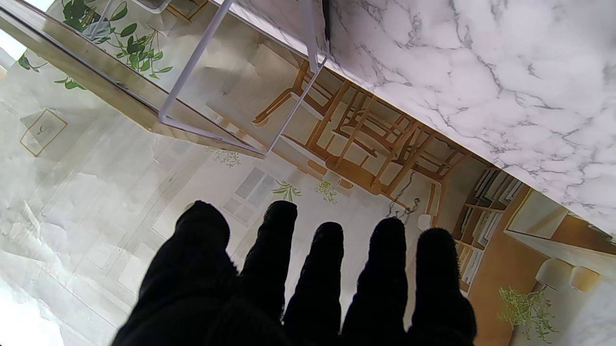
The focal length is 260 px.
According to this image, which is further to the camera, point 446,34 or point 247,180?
point 247,180

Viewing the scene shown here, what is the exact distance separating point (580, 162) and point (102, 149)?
978 millimetres

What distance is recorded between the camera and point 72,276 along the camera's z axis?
69.0 centimetres

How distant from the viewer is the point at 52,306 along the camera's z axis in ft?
2.273

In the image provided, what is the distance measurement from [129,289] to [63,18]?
80.2cm

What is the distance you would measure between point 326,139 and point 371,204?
229 millimetres

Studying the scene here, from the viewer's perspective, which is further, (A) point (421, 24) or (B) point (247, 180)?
(B) point (247, 180)

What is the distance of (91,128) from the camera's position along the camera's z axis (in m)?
0.759

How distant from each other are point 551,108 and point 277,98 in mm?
661

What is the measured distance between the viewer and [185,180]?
0.711 meters

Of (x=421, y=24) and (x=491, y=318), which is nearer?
(x=421, y=24)

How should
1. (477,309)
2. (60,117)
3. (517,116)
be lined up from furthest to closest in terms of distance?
(60,117)
(477,309)
(517,116)

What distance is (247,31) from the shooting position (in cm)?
77.7

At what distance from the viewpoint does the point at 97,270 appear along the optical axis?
2.243 feet

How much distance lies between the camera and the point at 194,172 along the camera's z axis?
0.718m

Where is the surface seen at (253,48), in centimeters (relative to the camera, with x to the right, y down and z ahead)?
(-14.4, -40.3, 77.9)

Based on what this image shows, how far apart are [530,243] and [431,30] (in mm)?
762

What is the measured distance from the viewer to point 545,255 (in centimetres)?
69.5

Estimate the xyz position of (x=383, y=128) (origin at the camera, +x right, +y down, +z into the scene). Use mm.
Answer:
(237, -162, 763)

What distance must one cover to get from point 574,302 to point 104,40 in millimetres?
1478

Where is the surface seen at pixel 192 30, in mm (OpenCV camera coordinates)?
(-324, -452, 770)

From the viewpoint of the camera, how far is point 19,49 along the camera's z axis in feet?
2.537

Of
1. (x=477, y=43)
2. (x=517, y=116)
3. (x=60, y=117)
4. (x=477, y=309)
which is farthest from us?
(x=60, y=117)
